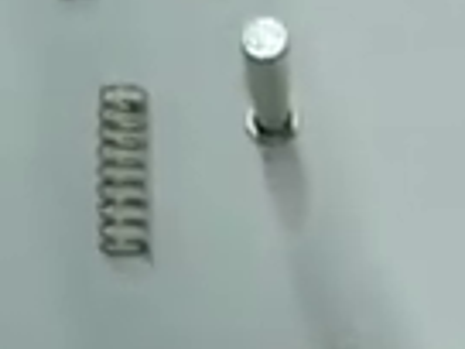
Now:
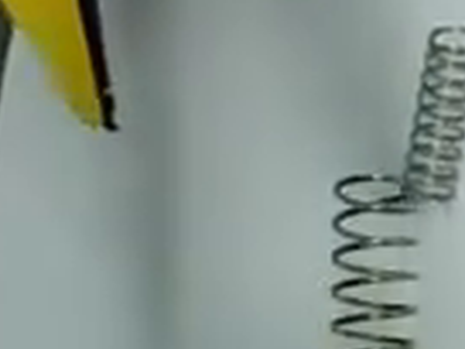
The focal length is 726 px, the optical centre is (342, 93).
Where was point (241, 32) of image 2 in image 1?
out of view
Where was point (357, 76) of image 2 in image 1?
out of view
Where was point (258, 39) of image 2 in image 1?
out of view
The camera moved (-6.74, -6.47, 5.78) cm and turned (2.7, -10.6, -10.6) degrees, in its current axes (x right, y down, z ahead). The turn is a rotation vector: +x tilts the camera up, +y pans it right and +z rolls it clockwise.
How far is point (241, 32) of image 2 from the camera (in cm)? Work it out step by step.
Match in image 1: out of view, so can't triangulate
Depth ~ 23.3 cm
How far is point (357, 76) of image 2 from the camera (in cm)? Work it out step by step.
Match in image 1: out of view, so can't triangulate
Depth ~ 22.3 cm
